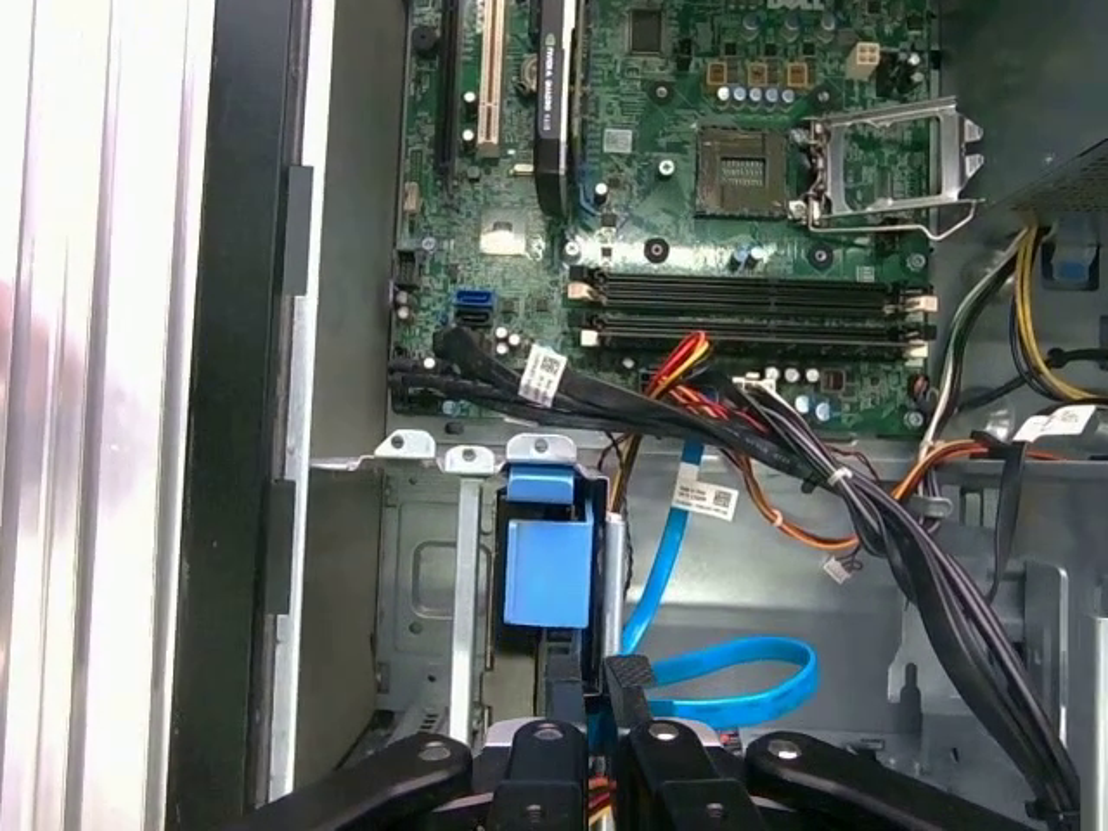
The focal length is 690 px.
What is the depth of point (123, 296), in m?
0.338
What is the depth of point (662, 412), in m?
0.240
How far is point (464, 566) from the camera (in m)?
0.174
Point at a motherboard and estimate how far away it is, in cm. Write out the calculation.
Position in the image: (617, 160)
Edges: (400, 205), (924, 218)
Apparent size = sqrt((924 - 400)**2 + (218 - 205)**2) = 524 px
Actual size ~ 23.3 cm
Distance from the camera = focal length * actual size / apparent size = 690 * 23.3 / 524 = 30.7 cm
